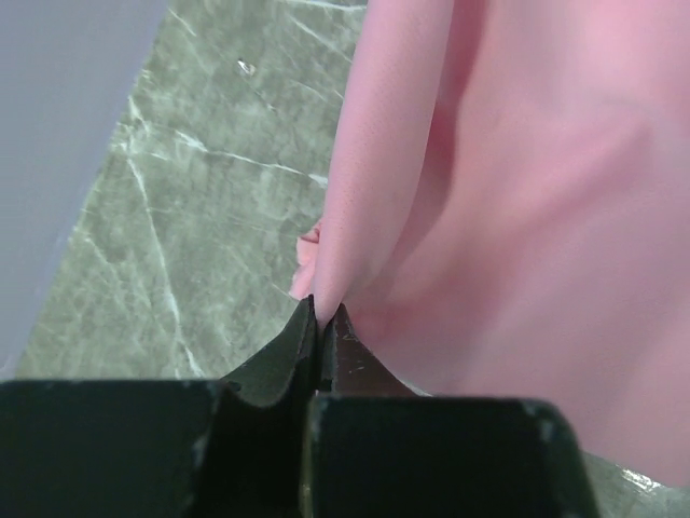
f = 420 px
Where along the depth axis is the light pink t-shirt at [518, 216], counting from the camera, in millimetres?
approx. 173 millimetres
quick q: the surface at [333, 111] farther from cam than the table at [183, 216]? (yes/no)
no
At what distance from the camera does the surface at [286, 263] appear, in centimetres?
approx. 24.4 centimetres
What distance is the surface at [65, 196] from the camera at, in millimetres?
approx. 309 millimetres
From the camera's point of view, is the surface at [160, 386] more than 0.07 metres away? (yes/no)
no
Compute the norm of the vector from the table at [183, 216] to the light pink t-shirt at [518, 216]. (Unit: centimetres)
approx. 20.5 centimetres
